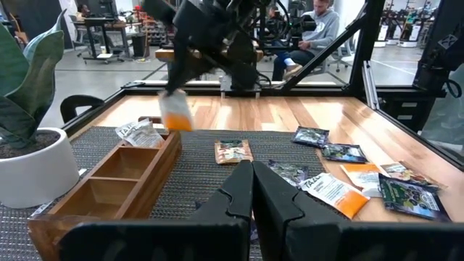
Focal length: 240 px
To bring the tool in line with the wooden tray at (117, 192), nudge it left.
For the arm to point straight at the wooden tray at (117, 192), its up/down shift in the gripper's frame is 12.3 cm down.
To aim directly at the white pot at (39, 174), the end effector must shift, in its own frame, down.
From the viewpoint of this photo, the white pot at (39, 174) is 30.2 cm away.
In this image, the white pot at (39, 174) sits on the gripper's left.
